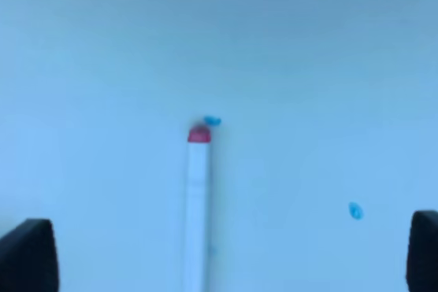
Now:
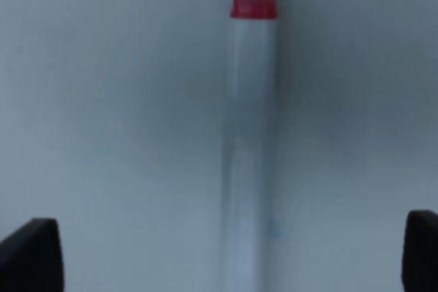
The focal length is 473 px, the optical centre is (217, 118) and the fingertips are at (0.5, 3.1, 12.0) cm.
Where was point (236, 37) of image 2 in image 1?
[190, 151]
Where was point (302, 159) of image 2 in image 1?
[228, 210]
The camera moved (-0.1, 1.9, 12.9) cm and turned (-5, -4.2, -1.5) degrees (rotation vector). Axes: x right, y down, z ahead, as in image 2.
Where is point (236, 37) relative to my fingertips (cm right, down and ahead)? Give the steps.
In image 1: (190, 151)
Lens distortion: small
With the camera's turn undone = (190, 151) rotated by (5, 4.2, 1.5) degrees = (224, 109)
Parallax in y = 109 - 37 = 72 px
Pixels from centre = 109 - 118 = -9 px
Depth = (focal length * move down - pixels from centre * move ahead) / parallax = (473 * 1.9 - (-9) * 12.9) / 72 = (898.7 - (-116.1)) / 72 = 1014.8 / 72 = 14.1 cm
Right of the camera = (x - centre x) * depth / focal length = (236 - 217) * 14.1 / 473 = 0.6 cm
Down from the camera = (y - centre y) * depth / focal length = (37 - 118) * 14.1 / 473 = -2.4 cm
From the fingertips = (right, down, depth) - fingertips = (0.6, -2.4, 14.1) - (0.5, 3.1, 12.0) = (0.1, -5.5, 2.1) cm
If I closed now, would that point be between the fingertips? no
